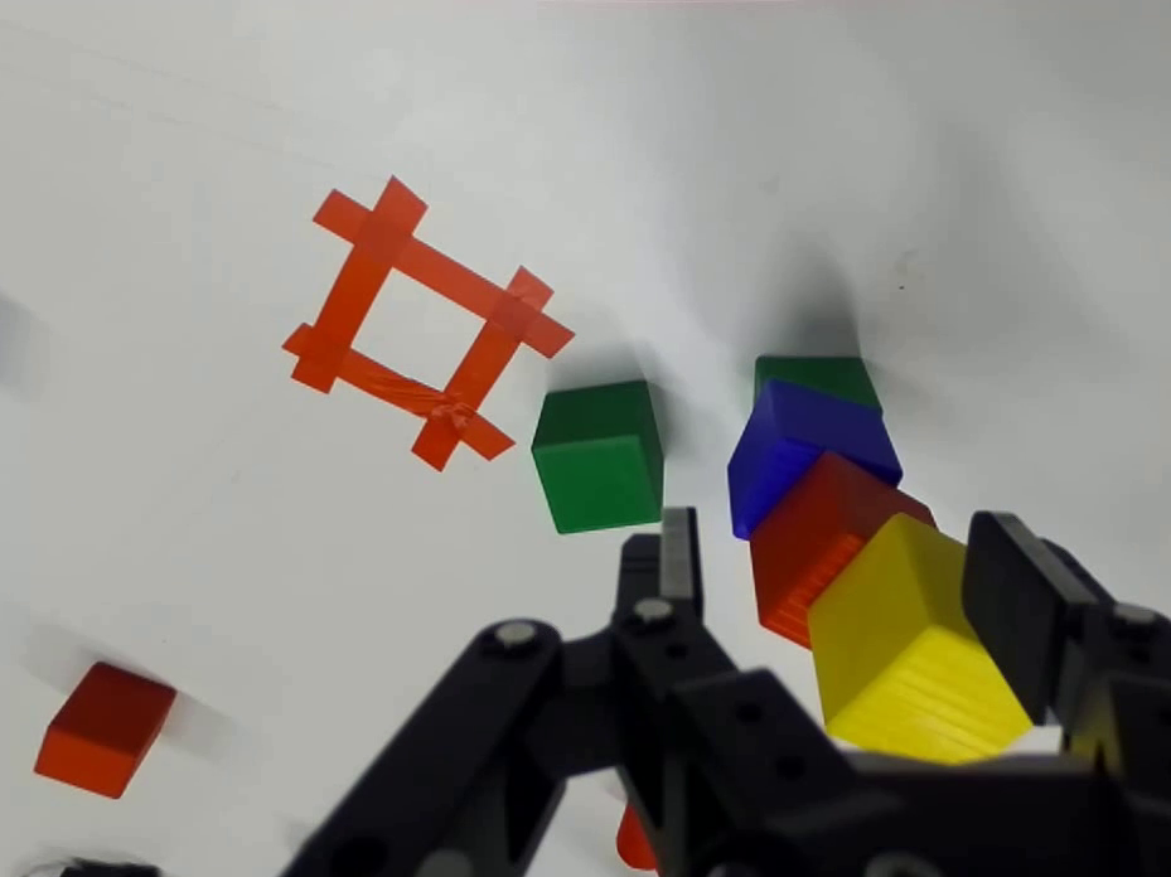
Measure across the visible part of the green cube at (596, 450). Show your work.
True size ≈ 6.6 cm
Opposite edges: (588, 387), (607, 527)
Size in the image = sqrt((607 - 588)^2 + (527 - 387)^2) = 141 px
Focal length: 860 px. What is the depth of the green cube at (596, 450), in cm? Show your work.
Distance from the camera = focal length * true size / size in the image = 860 * 6.6 / 141 = 40.3 cm
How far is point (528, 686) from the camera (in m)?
0.107
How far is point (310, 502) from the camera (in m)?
0.452
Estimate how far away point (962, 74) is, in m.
0.333
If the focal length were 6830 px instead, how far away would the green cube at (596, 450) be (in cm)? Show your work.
Distance from the camera = focal length * true size / size in the image = 6830 * 6.6 / 141 = 319.7 cm
